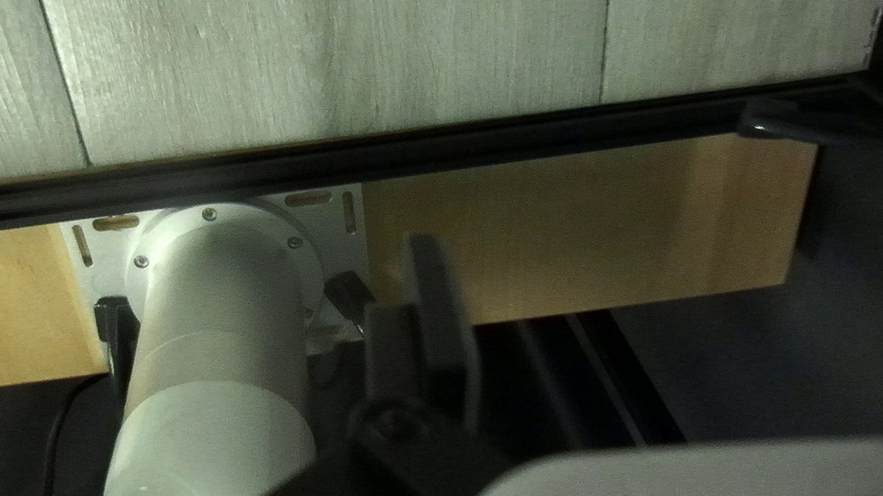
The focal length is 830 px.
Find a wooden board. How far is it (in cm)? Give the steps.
Position in the image: (604, 232)
Opposite edges: (371, 261), (803, 203)
Size in the image = √((803 − 371)² + (261 − 203)²) = 436 px
Actual size ≈ 28.6 cm
Distance from the camera = focal length × actual size ÷ size in the image = 830 × 28.6 ÷ 436 = 54.4 cm
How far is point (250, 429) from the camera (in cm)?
35.6
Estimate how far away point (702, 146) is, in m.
0.51
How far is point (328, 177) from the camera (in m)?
0.49
